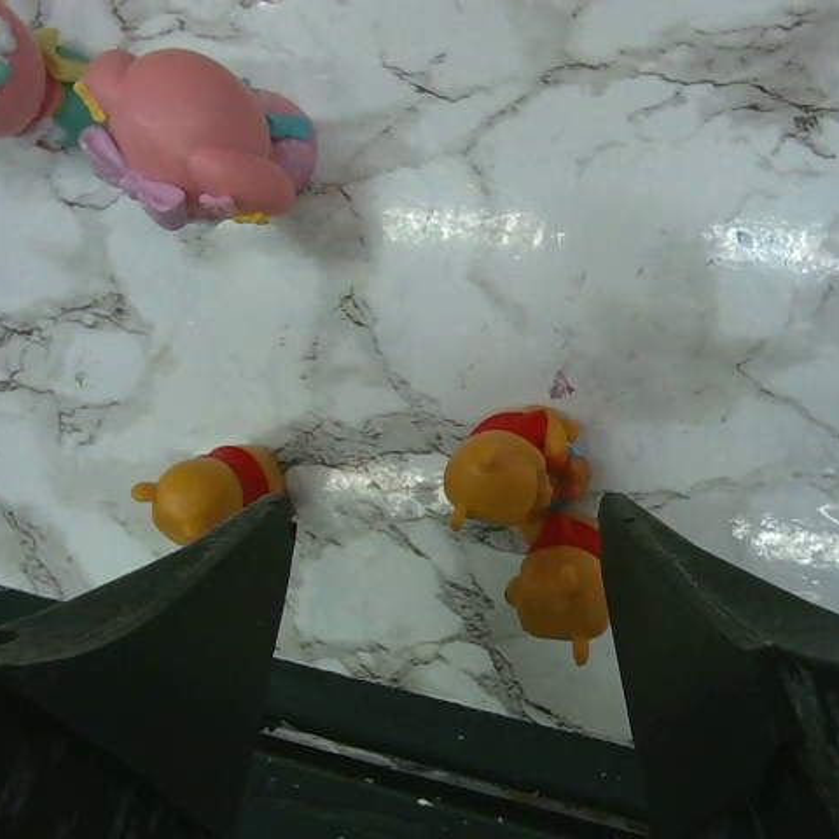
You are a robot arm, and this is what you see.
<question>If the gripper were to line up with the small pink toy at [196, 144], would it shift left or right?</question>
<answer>Left for the small pink toy at [196, 144].</answer>
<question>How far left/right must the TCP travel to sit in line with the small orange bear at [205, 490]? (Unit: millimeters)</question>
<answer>From here, 68 millimeters to the left.</answer>
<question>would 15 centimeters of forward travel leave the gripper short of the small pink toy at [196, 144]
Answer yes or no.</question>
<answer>no</answer>
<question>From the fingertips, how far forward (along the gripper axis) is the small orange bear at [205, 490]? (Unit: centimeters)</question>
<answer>Approx. 2.9 centimeters.</answer>
